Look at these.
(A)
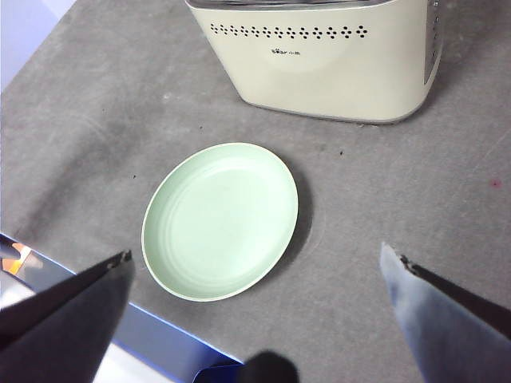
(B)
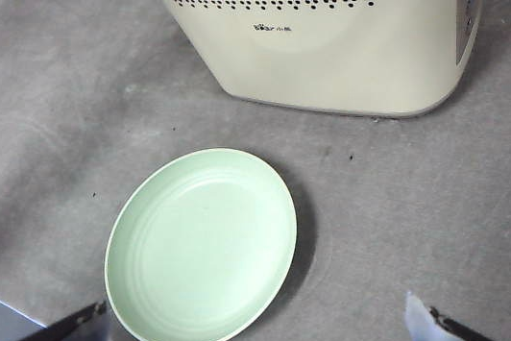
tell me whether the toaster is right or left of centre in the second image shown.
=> Right
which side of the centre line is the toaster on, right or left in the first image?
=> Right
